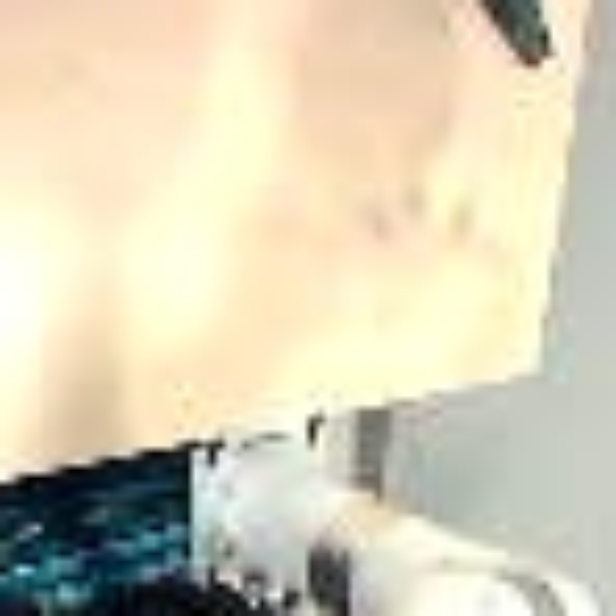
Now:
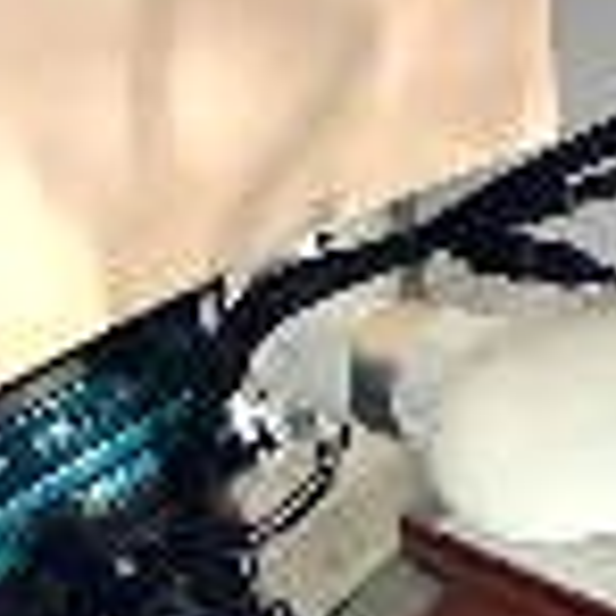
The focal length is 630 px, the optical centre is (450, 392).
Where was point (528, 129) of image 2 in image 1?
[509, 355]
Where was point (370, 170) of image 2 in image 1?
[365, 373]
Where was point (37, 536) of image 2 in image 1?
out of view
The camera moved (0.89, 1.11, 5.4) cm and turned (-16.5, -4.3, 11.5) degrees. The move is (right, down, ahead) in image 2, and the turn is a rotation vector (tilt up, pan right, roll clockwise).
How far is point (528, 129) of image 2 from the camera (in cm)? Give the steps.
Match in image 1: (509, 355)
Lens distortion: too large to triangulate
Depth ≈ 64.9 cm
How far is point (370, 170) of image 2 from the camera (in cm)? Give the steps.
Match in image 1: (365, 373)
Lens distortion: too large to triangulate
Depth ≈ 48.4 cm
